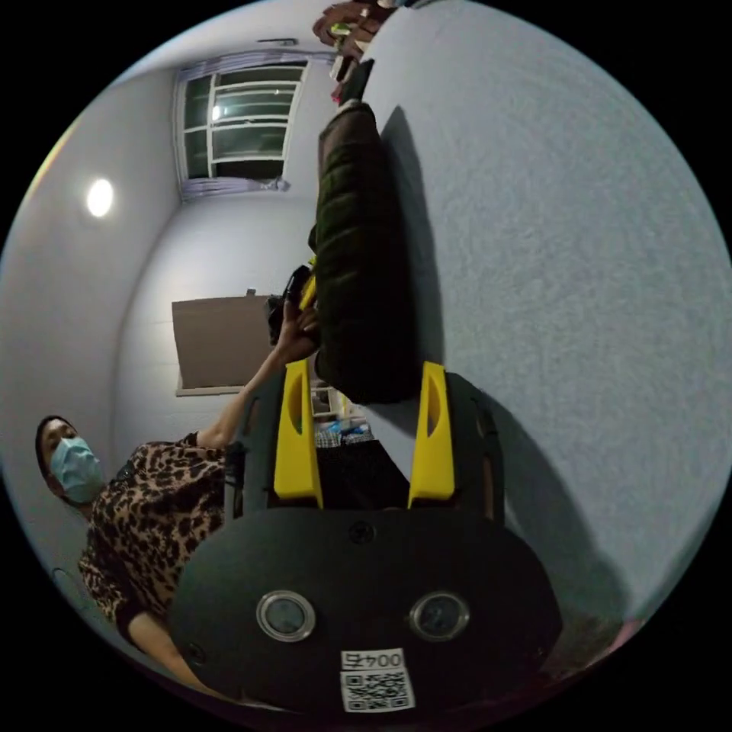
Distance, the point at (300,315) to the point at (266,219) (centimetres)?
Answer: 351.3 cm
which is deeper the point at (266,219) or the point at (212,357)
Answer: the point at (266,219)
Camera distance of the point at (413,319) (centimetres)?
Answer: 18.5 cm
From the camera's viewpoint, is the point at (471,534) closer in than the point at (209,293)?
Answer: yes
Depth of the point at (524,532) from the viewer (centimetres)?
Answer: 8.2 cm
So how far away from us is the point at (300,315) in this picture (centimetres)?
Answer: 36.7 cm
